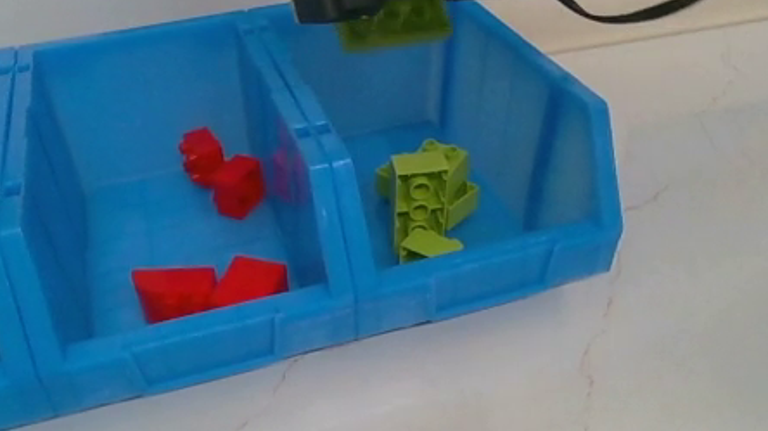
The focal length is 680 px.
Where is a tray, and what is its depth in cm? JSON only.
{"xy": [192, 345], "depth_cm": 32.6}
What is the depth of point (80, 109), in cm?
46.4
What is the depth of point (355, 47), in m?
0.307
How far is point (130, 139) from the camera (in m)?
0.488
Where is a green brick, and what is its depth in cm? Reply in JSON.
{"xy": [396, 14], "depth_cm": 30.2}
